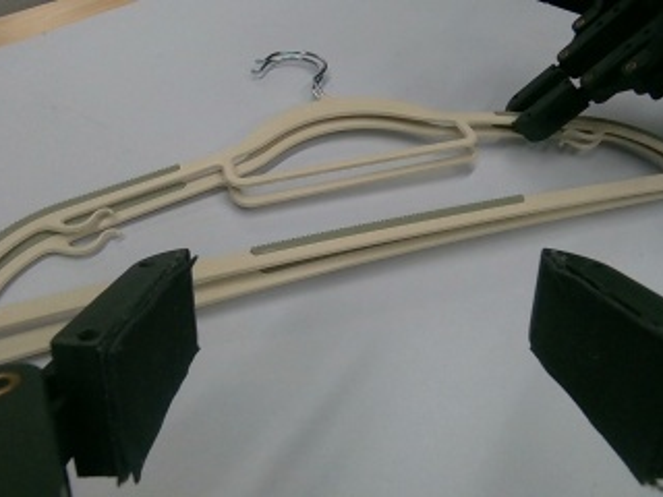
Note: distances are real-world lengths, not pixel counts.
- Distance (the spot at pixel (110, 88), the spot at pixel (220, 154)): 114 millimetres
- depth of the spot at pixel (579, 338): 84 millimetres
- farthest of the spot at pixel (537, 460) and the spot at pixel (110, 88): The spot at pixel (110, 88)
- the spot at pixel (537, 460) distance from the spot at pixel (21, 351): 214 millimetres
